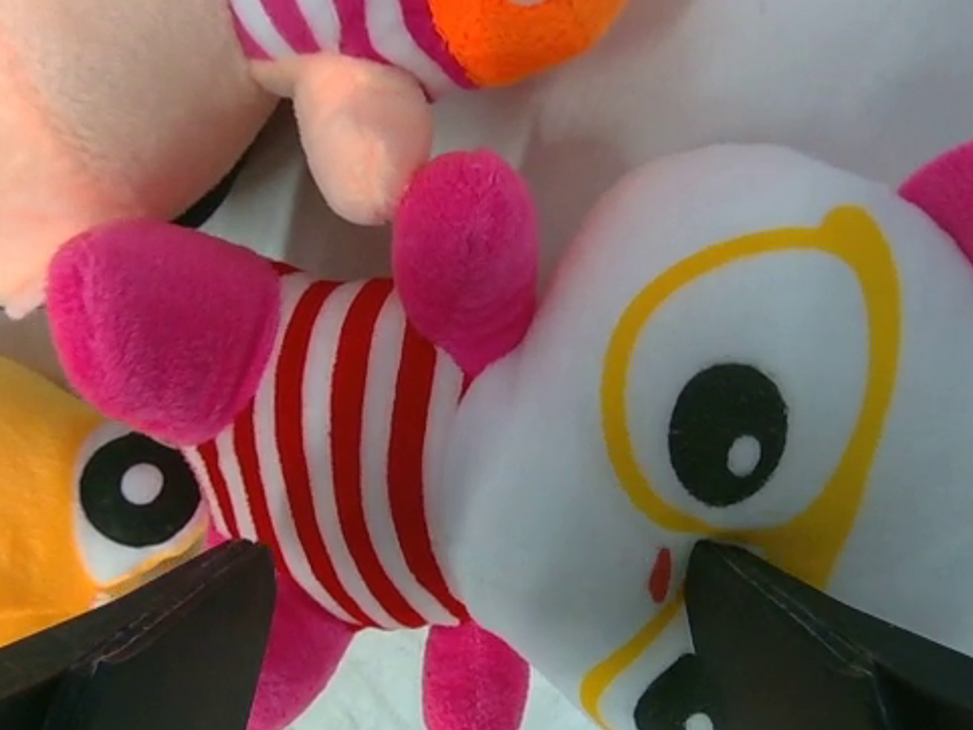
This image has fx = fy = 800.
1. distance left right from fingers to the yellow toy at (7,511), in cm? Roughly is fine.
Maybe 11cm to the left.
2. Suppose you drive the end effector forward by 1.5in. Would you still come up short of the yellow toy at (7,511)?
Nope
